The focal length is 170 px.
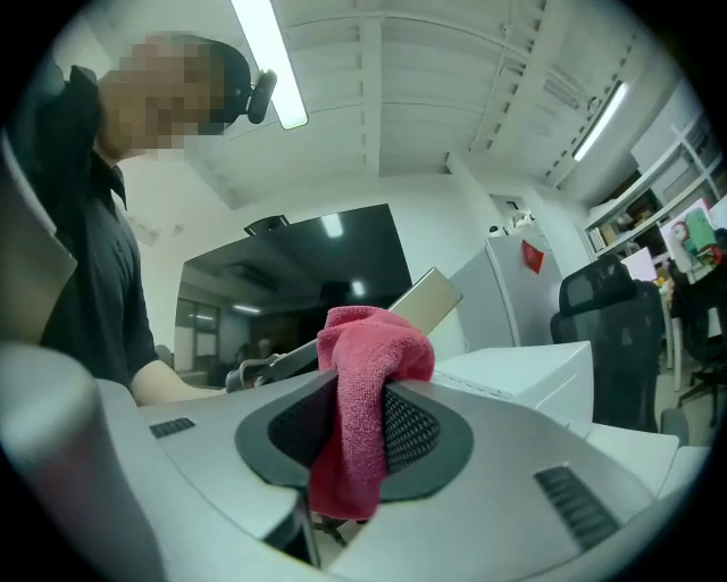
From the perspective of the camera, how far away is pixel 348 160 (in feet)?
5.146

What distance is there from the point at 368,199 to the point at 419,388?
1.715 metres

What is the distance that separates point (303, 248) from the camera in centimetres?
69.4

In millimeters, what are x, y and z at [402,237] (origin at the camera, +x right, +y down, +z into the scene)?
(352, -432, 1382)

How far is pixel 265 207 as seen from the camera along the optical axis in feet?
5.336

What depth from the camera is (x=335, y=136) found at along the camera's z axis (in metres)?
1.305

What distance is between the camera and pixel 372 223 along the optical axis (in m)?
0.701

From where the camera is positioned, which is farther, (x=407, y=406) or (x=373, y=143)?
(x=373, y=143)

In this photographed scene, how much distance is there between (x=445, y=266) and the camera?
1.274 m

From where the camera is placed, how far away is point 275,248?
70.9cm

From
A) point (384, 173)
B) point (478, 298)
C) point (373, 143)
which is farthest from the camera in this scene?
point (384, 173)

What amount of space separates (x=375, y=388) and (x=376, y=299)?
1.710ft

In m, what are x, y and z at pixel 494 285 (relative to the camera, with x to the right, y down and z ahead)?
(0.675, -0.013, 0.735)

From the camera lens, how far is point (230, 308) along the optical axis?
2.083 ft

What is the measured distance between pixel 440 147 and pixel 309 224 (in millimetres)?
1807

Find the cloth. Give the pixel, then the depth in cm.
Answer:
(369, 354), 9.4 cm

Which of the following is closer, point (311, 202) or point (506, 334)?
point (506, 334)

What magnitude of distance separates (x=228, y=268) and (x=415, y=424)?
926 mm
